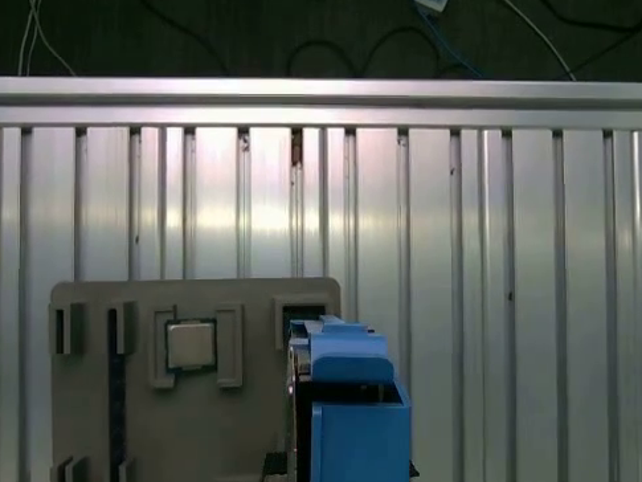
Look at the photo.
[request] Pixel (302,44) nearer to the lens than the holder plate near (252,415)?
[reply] no
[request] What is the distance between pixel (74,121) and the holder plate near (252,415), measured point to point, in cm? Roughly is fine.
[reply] Somewhere around 25 cm.
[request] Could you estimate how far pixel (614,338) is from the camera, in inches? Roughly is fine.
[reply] I'd estimate 16 in.
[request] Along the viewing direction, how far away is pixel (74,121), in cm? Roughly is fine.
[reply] The camera is 39 cm from pixel (74,121).
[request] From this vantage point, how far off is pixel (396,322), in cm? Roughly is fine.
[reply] Looks like 39 cm.
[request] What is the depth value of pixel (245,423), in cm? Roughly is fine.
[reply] Looks like 37 cm.
